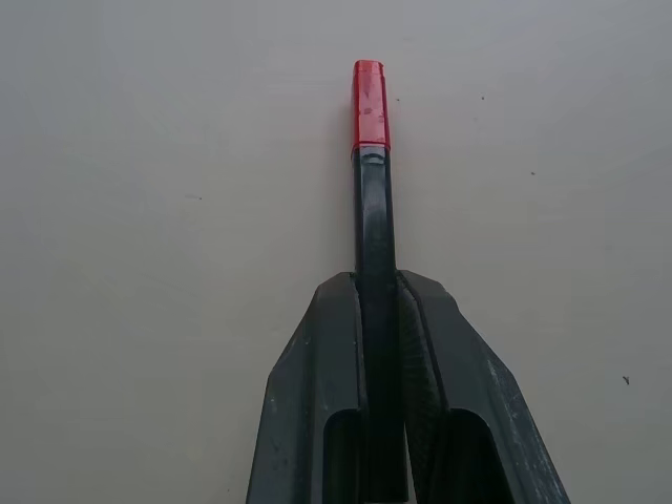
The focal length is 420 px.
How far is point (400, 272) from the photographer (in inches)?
3.64

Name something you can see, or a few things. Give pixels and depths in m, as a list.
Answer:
- small red cap (369, 104): 0.110 m
- slim black marker (373, 221): 0.098 m

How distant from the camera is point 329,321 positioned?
7.2cm

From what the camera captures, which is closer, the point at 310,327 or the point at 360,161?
the point at 310,327

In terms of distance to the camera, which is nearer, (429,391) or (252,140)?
(429,391)

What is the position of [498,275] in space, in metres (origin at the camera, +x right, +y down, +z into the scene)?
(0.042, 0.006, 0.107)

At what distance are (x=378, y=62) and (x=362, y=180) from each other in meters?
0.037

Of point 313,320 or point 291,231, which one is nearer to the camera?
point 313,320

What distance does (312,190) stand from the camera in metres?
0.114

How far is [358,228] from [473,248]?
33 millimetres

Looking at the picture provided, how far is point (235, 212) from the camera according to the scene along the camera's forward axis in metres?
0.111

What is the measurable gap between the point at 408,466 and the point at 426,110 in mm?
94

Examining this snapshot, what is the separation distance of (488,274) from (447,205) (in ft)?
0.070

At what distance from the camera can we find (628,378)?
9.9cm

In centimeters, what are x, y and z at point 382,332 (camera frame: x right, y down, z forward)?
(1.0, 1.7, 8.9)

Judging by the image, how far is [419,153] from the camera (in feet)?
0.384

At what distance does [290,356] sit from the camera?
69 mm

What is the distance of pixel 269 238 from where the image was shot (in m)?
0.109
